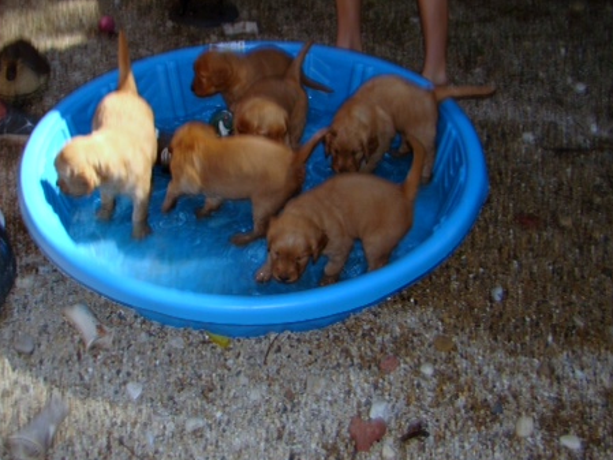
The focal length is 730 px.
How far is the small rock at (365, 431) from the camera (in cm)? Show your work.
Edge pixels: (348, 430), (386, 430)
Actual size: about 11.0 cm
Size in pixels = 386 - 348 = 38 px
Distance = focal length * actual size / size in pixels = 730 * 11.0 / 38 = 211.3 cm
